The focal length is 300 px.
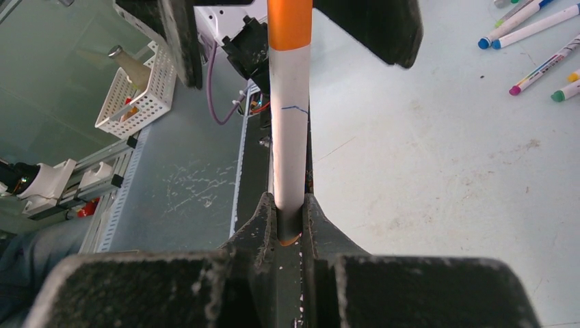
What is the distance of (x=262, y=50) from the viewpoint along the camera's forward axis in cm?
48.8

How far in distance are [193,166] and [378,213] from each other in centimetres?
40.6

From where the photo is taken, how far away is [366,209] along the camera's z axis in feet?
1.25

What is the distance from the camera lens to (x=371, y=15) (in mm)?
106

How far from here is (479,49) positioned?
41.1cm

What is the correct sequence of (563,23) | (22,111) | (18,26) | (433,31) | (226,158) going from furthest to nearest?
1. (22,111)
2. (18,26)
3. (226,158)
4. (433,31)
5. (563,23)

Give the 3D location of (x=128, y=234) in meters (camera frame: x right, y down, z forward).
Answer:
(-0.345, 0.146, 0.614)

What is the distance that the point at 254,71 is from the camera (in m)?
0.53

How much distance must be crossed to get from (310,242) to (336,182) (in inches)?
13.45

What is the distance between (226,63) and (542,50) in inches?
25.55

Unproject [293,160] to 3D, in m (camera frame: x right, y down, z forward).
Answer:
(0.000, -0.001, 0.107)

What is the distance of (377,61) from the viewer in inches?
19.74

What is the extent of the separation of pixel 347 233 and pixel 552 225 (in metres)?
0.21

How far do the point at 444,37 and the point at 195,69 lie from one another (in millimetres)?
492

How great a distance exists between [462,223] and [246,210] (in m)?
0.30

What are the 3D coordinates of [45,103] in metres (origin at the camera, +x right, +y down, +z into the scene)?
(-1.153, -0.284, 1.358)

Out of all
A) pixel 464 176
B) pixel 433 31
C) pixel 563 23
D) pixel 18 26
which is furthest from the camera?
pixel 18 26

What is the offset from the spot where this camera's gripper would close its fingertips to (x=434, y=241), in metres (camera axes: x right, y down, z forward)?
(0.157, 0.067, 0.172)

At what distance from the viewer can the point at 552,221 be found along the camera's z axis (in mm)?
277

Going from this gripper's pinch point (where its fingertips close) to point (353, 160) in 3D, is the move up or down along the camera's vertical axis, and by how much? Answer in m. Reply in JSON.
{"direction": "up", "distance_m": 0.024}

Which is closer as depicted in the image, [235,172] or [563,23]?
[563,23]

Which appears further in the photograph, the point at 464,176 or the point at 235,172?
the point at 235,172

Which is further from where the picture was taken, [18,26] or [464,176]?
[18,26]

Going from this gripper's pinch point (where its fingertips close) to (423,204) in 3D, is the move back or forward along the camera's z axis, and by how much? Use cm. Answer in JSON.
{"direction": "forward", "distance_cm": 19.7}

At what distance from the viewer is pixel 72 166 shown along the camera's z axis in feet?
2.96

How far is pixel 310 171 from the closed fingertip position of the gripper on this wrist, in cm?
31.0

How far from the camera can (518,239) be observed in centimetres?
28.4
